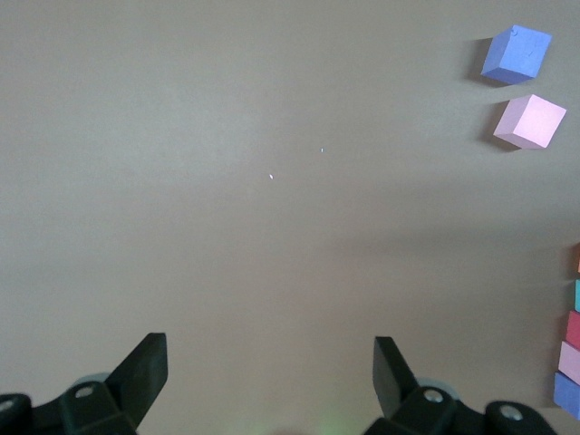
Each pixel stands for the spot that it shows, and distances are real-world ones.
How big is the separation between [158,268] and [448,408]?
2.087 ft

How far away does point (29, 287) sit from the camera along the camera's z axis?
0.672 metres

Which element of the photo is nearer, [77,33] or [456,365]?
[77,33]

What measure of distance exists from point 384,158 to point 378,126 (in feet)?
0.182

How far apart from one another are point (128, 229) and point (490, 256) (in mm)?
670

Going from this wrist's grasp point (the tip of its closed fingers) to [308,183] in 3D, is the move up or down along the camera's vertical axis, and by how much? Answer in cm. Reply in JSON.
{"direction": "up", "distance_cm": 13.0}

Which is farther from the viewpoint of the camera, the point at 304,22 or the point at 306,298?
the point at 306,298

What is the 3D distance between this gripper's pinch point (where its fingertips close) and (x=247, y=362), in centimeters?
57.3

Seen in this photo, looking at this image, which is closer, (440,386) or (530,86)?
(530,86)

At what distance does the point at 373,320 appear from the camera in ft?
2.193

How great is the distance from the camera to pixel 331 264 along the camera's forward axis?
2.135 feet

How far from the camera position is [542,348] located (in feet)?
2.200

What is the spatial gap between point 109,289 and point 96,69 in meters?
0.399

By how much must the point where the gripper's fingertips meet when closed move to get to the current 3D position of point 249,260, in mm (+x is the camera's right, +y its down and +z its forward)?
(-70, 10, 489)

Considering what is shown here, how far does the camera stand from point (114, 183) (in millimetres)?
632

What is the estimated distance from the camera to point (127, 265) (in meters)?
0.660

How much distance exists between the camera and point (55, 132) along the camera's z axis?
0.618m

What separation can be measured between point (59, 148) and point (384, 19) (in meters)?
0.605

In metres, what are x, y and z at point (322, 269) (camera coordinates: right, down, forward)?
(0.054, 0.089, 0.653)

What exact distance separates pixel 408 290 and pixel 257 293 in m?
0.282

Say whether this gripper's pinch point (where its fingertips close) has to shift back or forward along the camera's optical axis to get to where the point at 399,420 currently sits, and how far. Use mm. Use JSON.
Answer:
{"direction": "back", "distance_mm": 73}

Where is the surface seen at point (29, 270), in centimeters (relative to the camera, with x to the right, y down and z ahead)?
(-50.4, 9.4, 66.6)

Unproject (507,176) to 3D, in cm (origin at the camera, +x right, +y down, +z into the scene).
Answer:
(37.8, -8.0, 61.5)

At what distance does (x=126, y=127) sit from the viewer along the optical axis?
614 millimetres

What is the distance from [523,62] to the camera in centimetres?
52.8
